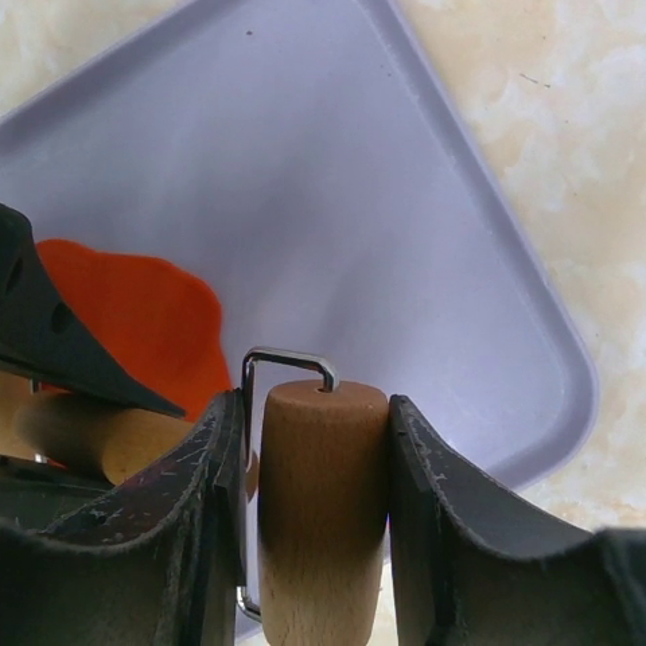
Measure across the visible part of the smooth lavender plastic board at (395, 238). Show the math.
Real size ≈ 22.4 cm
Edges: (108, 51), (591, 366)
Apparent size = √((591 - 108)² + (366 - 51)²) = 577 px
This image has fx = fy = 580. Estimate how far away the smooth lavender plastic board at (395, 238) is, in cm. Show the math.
Distance from the camera = focal length × real size / apparent size = 580 × 22.4 / 577 = 22.5 cm
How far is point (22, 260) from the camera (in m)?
0.111
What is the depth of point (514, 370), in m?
0.232
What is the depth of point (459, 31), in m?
0.221
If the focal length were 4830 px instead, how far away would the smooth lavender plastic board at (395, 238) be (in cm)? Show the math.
Distance from the camera = focal length × real size / apparent size = 4830 × 22.4 / 577 = 187.5 cm
